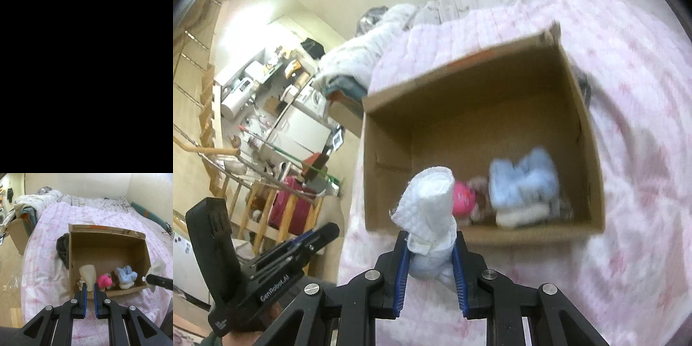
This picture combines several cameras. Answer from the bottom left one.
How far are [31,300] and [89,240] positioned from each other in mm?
293

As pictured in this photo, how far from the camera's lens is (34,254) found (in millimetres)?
330

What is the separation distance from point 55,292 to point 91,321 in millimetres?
149

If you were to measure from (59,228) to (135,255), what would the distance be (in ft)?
1.522

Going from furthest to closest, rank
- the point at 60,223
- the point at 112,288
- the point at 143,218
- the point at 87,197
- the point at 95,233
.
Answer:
the point at 87,197 > the point at 143,218 > the point at 60,223 > the point at 112,288 > the point at 95,233

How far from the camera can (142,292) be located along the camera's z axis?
25.3cm

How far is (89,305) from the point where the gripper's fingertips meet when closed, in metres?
0.149

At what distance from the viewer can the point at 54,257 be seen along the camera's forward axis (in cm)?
34.1

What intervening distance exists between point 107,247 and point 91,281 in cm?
24.8

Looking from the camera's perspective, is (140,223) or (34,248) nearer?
(34,248)

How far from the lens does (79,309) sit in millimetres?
69

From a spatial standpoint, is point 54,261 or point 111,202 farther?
point 111,202

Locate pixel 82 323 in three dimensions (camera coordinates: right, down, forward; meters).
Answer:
(-0.016, 0.196, 0.194)

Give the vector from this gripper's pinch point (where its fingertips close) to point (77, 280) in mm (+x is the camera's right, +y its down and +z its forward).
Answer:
(-37, 33, 154)

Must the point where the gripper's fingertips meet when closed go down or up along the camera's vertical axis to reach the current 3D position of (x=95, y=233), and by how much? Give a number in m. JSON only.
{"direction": "up", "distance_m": 0.119}

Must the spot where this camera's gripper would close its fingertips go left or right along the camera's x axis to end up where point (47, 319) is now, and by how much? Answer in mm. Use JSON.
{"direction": "left", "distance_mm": 38}

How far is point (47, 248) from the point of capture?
36.6 centimetres

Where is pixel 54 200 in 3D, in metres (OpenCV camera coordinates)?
(-0.353, -0.637, 0.668)

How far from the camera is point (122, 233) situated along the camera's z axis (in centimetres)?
41.3

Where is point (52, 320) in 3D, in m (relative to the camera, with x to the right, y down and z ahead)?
(-0.032, 0.055, 0.055)

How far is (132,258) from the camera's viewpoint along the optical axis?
1.096 feet

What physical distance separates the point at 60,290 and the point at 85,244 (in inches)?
7.40

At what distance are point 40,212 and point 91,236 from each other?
1.488ft

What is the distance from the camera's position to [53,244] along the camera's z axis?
391 mm

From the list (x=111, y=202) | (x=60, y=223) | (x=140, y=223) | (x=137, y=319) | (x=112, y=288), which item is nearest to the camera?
(x=137, y=319)

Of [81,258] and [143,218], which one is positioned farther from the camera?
[143,218]

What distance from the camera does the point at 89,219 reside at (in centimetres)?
57.6
